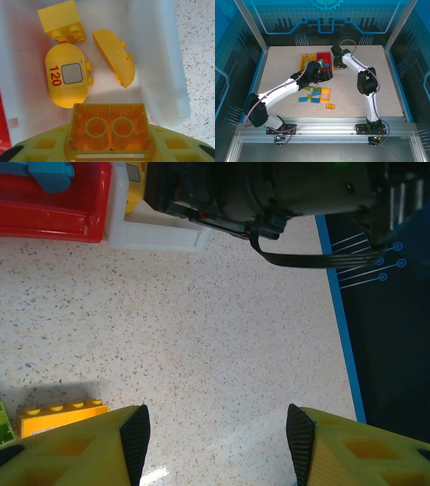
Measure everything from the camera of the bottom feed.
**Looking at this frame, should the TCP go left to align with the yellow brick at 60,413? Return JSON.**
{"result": true}

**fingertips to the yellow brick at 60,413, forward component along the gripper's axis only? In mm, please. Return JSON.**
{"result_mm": 83}

